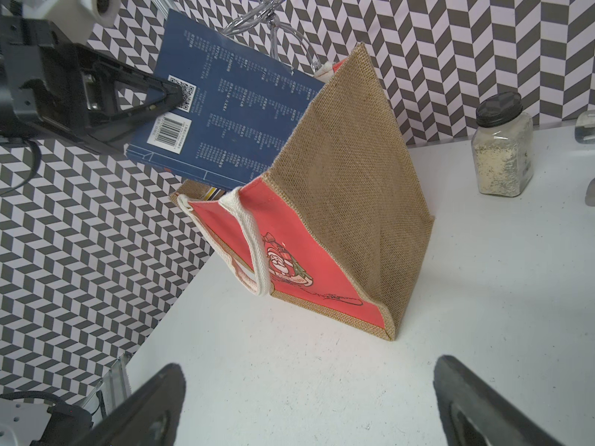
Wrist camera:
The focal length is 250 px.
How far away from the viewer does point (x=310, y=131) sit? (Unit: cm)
20.6 cm
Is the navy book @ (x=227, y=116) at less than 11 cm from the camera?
no
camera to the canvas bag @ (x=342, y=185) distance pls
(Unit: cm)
23.4 cm
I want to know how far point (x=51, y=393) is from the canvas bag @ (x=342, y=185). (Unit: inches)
31.7 in
